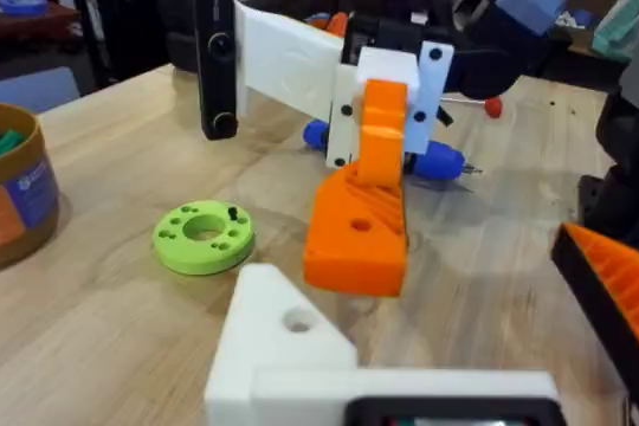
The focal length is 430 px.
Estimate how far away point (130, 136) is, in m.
0.556
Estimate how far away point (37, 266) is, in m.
0.368
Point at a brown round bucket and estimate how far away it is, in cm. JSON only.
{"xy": [17, 176], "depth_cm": 33.7}
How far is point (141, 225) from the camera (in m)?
0.422
